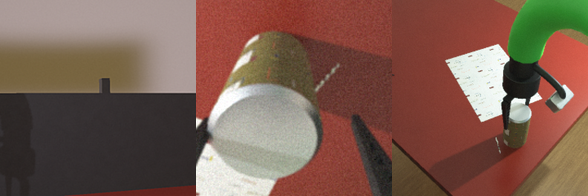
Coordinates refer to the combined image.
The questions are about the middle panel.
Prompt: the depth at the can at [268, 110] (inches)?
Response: Around 5.4 inches

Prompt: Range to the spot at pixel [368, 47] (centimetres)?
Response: Around 24.9 centimetres

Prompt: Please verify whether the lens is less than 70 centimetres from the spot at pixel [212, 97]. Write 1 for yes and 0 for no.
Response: 1

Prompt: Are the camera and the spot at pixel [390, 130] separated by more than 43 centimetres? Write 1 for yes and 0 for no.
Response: 0

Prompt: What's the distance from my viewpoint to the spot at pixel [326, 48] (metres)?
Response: Around 0.248 metres

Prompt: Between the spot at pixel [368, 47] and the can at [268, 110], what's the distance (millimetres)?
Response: Around 150 millimetres

